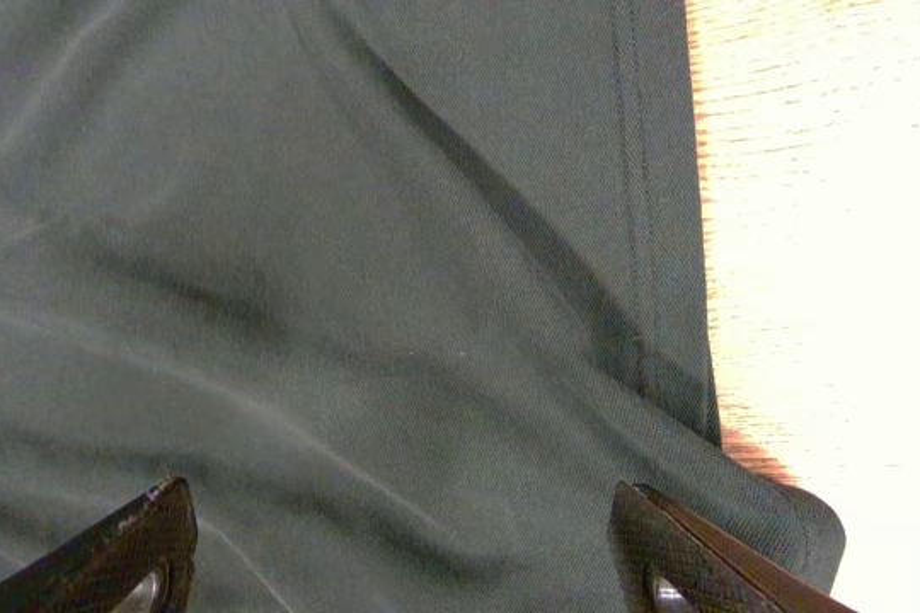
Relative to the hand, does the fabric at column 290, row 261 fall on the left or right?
left
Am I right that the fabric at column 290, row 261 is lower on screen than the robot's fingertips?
no
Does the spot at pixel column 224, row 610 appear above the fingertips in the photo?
no
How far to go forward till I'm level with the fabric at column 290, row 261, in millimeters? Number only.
114
